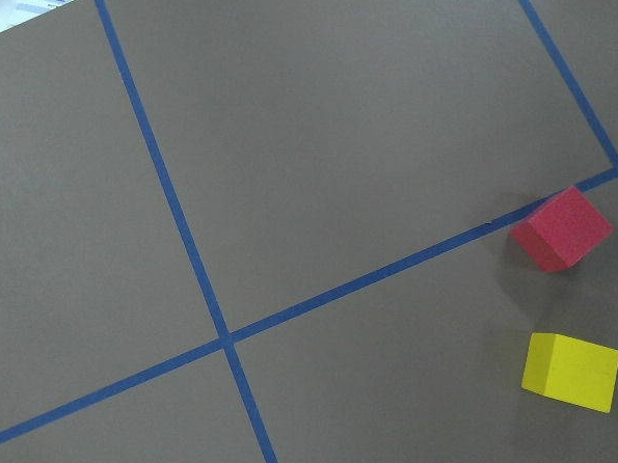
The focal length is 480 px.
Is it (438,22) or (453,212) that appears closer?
(453,212)

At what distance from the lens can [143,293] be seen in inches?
18.09

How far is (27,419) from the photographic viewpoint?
1.462 feet

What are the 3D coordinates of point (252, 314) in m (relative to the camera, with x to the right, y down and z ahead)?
(-0.052, 0.077, 0.451)

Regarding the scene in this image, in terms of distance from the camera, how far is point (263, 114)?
19.02 inches

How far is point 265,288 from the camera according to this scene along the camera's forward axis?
454 mm

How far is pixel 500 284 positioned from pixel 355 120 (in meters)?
0.21

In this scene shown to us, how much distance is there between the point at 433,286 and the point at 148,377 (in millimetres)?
277

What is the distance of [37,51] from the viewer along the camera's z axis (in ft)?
1.67

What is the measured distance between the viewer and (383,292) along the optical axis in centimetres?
44.7

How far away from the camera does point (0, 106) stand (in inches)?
19.76

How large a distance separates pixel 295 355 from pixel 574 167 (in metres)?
0.32

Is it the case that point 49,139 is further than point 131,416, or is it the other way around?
point 49,139

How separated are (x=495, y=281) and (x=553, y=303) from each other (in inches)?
2.08

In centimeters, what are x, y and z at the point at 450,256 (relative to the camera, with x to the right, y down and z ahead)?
(13.1, 2.4, 44.9)

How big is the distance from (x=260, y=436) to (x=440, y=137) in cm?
32.6

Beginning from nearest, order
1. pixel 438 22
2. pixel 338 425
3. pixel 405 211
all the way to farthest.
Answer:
pixel 338 425, pixel 405 211, pixel 438 22

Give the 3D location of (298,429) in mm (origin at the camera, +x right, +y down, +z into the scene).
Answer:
(-9, 177, 431)

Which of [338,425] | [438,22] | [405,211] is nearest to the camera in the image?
[338,425]

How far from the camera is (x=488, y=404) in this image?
426 mm

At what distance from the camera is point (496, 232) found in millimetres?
450

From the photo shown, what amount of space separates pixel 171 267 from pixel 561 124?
398mm

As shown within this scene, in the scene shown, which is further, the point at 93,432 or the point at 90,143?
the point at 90,143
